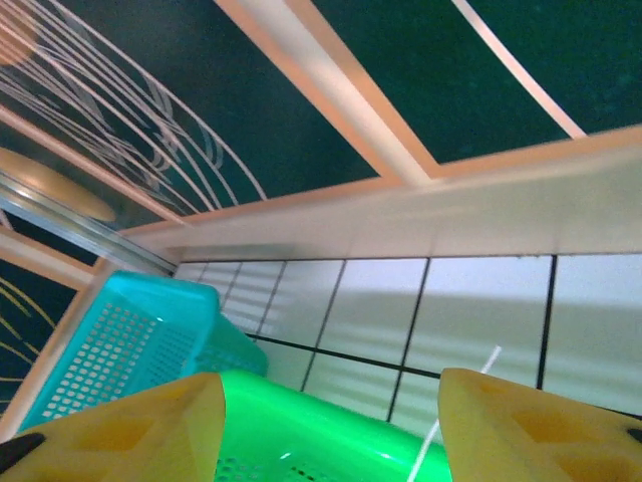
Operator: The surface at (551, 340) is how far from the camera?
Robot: 9.9 inches
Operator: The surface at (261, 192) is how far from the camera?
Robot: 13.8 inches
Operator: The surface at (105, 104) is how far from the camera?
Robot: 11.9 inches
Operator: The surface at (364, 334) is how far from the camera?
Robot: 13.9 inches
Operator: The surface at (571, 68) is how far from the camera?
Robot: 6.1 inches
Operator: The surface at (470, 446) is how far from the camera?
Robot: 2.9 inches
